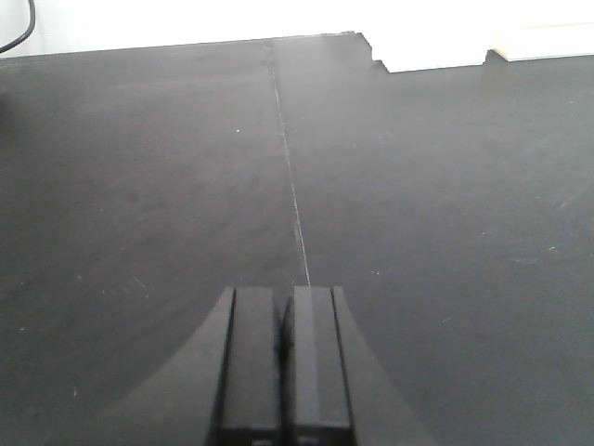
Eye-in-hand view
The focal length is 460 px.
Input: With point [539, 428] as zero, what's the depth of point [20, 111] (cm)?
Output: 35.8 cm
Input: Measure the straight-line distance from point [356, 145] to point [554, 203]. Use cm.
Output: 17.9 cm
Input: Give the depth of point [554, 203] relative to the camera. Use cm.
Output: 36.3 cm
